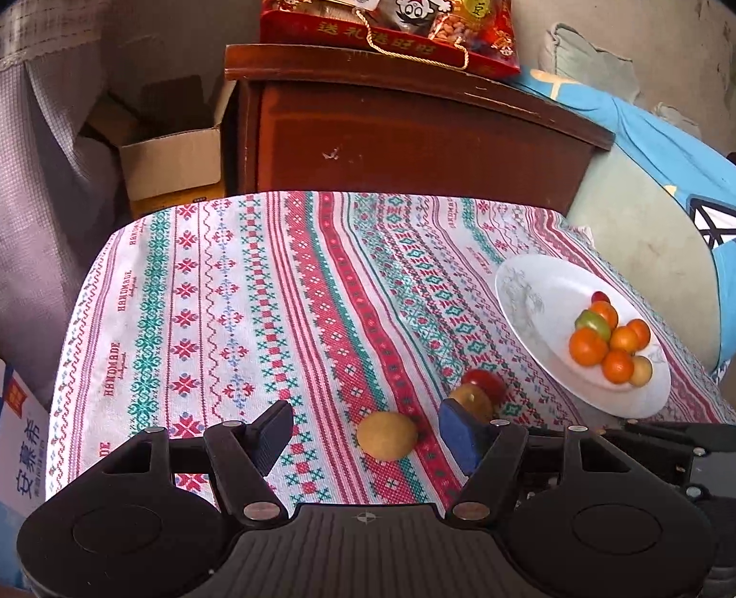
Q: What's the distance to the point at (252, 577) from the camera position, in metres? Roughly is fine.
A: It's roughly 0.04 metres from the lens.
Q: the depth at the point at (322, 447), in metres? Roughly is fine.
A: Close to 0.17 metres.
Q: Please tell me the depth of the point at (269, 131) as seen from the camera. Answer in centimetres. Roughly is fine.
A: I'd say 27 centimetres.
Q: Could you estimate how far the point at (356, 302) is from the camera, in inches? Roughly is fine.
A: It's roughly 10 inches from the lens.
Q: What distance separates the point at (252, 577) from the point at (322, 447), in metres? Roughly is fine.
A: It comes to 0.14 metres.
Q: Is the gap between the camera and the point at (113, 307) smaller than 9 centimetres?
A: No.
